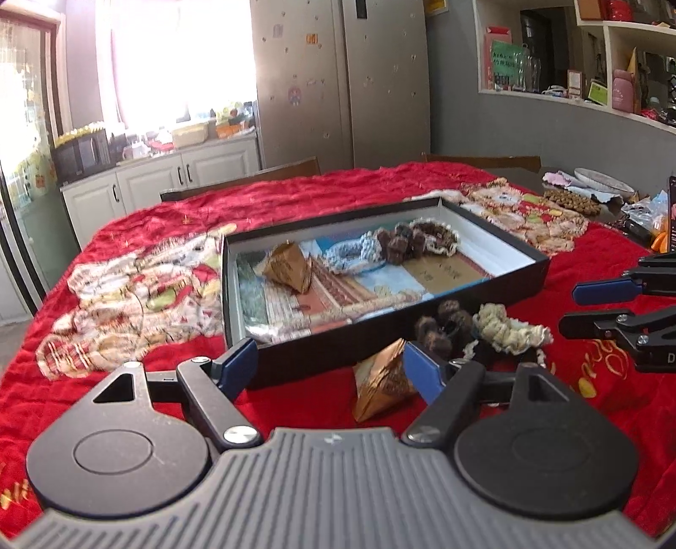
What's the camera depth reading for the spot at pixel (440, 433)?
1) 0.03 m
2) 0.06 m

2

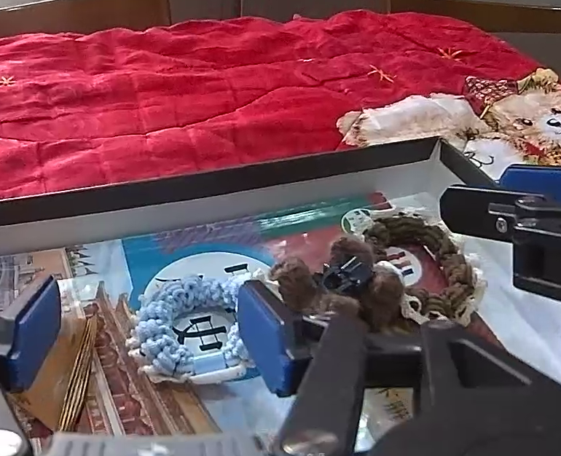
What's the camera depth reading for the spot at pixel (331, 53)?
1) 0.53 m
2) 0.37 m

1

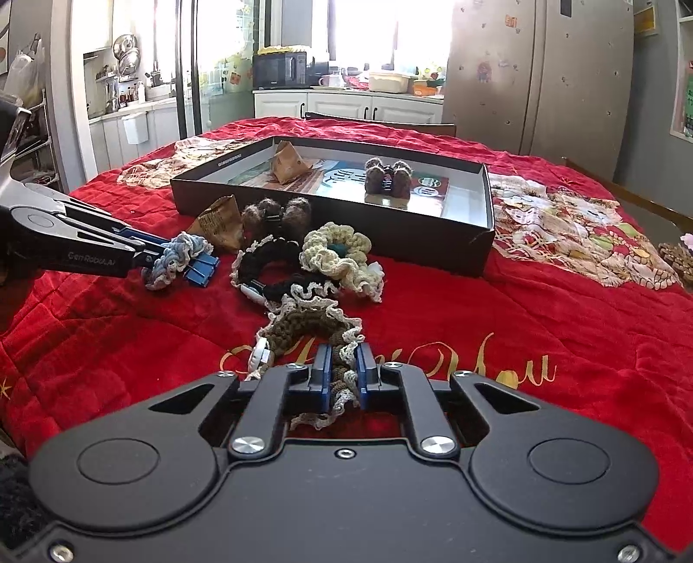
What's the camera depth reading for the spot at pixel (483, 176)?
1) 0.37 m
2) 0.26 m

1

